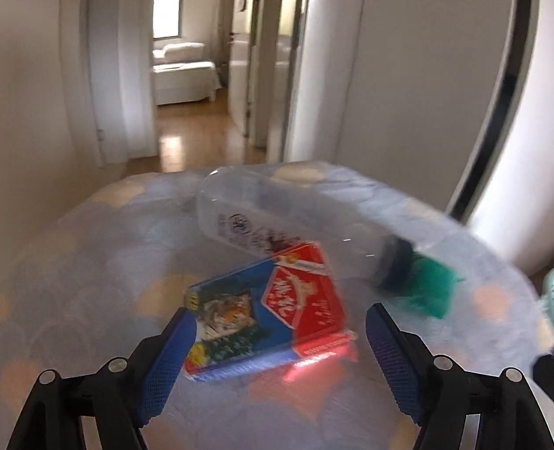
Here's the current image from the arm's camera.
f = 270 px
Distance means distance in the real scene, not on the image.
* **Euclidean pixel (x=70, y=156)–pixel (x=441, y=216):** 101 cm
* **pixel (x=113, y=287) compared to pixel (x=70, y=156), nearer:** pixel (x=113, y=287)
* **extra depth of pixel (x=173, y=51) over pixel (x=401, y=271):** 312 cm
* **depth reading for pixel (x=398, y=157):** 63 cm
* **pixel (x=296, y=108) depth from viewpoint:** 82 cm
* **distance between pixel (x=113, y=287) and pixel (x=296, y=108):** 80 cm
